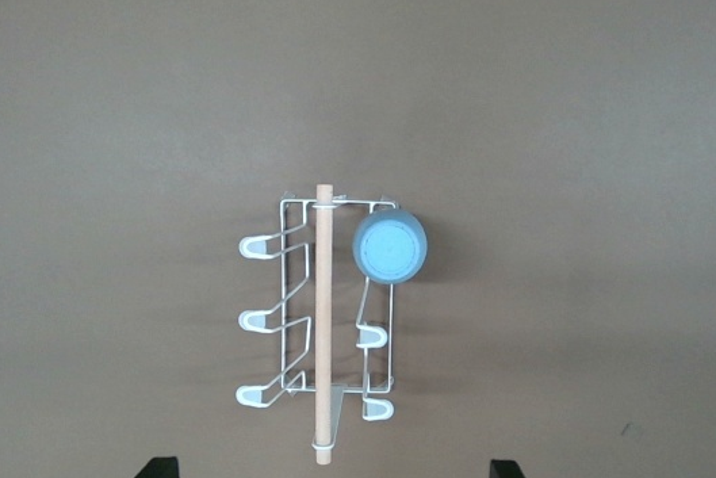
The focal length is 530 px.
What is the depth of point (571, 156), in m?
0.60
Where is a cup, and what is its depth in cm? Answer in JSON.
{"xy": [390, 247], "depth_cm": 45.4}
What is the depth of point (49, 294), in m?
0.64
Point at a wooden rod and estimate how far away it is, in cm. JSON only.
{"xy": [322, 324], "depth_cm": 45.4}
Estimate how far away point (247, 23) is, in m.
0.58
